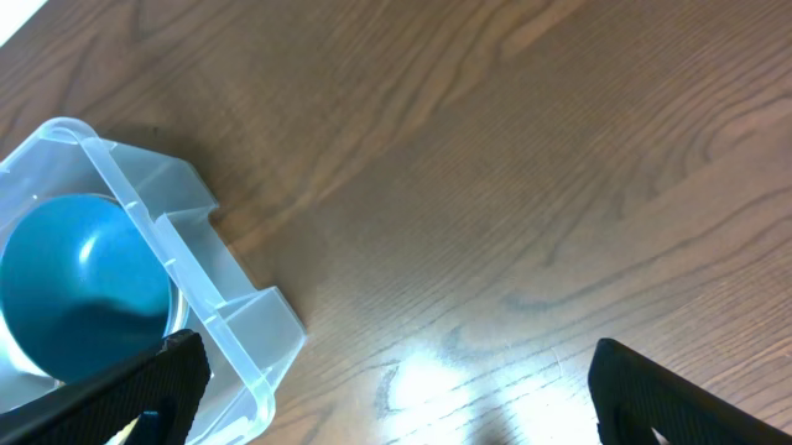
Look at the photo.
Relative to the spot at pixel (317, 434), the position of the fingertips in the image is higher.
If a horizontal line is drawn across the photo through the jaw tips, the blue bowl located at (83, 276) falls above it.
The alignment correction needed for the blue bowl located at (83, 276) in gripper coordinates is 31.6cm left and 14.8cm down.
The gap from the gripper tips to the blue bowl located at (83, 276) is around 44.1cm.
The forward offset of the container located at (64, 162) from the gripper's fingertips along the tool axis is 23.9cm.
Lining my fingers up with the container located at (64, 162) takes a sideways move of 26.7cm left.
